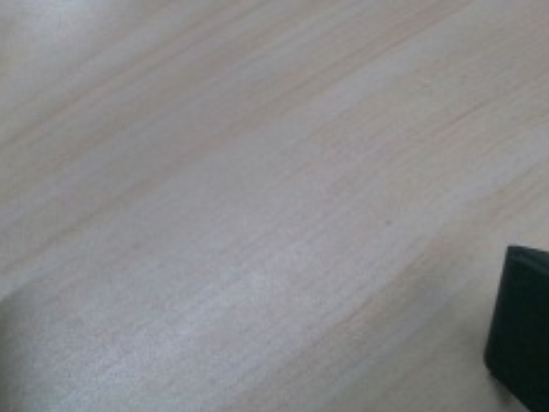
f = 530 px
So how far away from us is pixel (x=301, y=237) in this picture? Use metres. 0.113 m.
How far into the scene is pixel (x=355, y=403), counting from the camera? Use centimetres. 9.9 cm.
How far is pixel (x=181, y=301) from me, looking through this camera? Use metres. 0.102 m.
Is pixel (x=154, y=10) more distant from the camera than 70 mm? Yes.
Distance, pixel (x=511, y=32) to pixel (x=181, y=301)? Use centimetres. 11.3 cm.
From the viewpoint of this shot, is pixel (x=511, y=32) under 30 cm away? Yes.
